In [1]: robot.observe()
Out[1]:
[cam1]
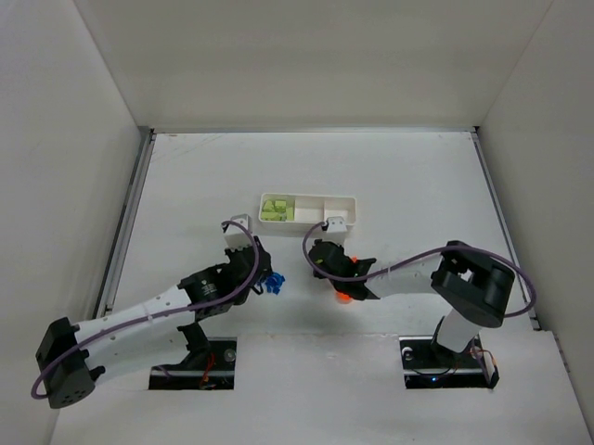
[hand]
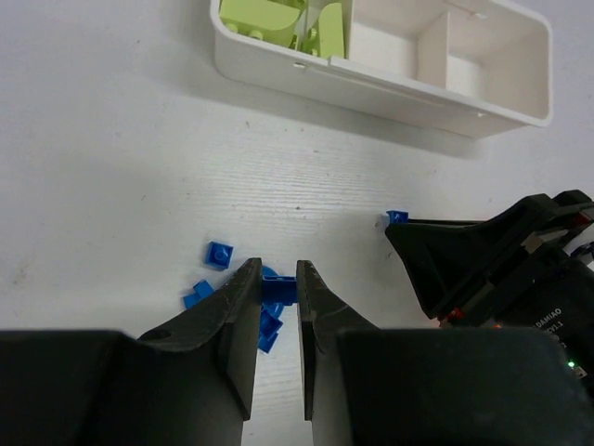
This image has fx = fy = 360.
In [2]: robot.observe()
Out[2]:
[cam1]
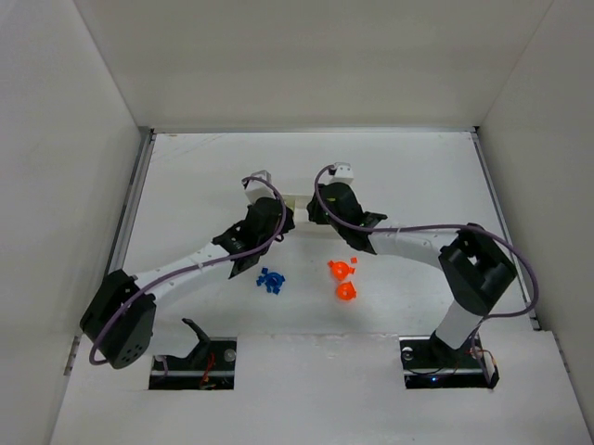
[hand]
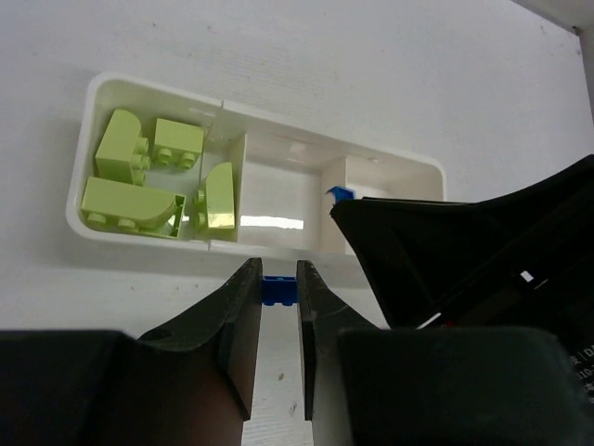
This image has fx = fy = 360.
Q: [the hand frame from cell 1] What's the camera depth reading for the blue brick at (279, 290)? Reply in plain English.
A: It's 15 centimetres away.
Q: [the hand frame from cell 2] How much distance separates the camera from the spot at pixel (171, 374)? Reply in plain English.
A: Depth: 5 centimetres.
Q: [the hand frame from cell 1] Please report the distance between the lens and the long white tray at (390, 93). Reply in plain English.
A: 26 centimetres.
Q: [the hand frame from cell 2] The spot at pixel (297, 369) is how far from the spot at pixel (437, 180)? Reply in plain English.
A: My estimate is 20 centimetres.
